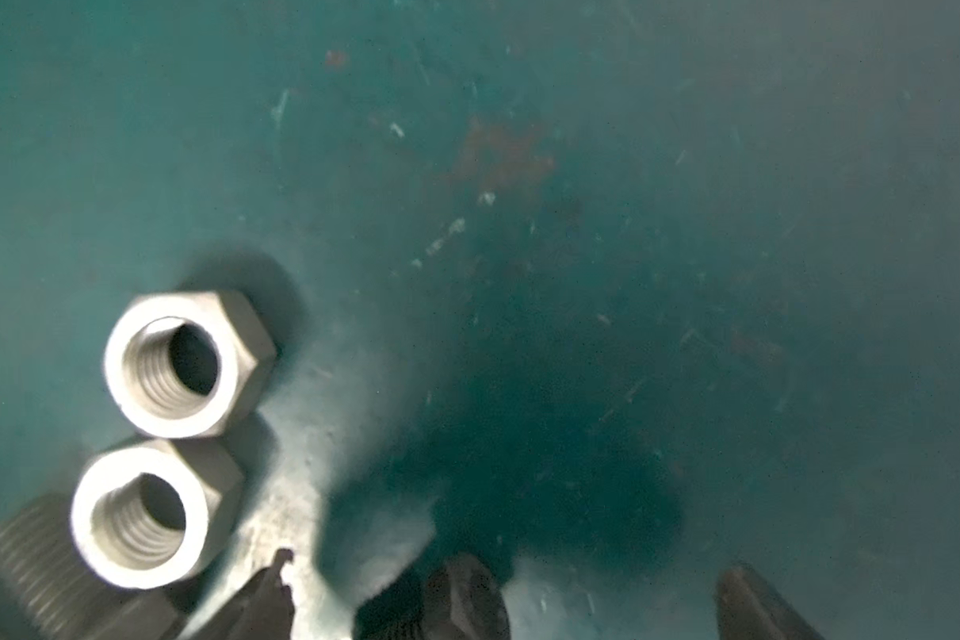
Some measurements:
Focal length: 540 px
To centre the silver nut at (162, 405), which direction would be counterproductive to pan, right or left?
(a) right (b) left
(a)
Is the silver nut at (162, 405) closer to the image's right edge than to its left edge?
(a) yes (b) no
(b)
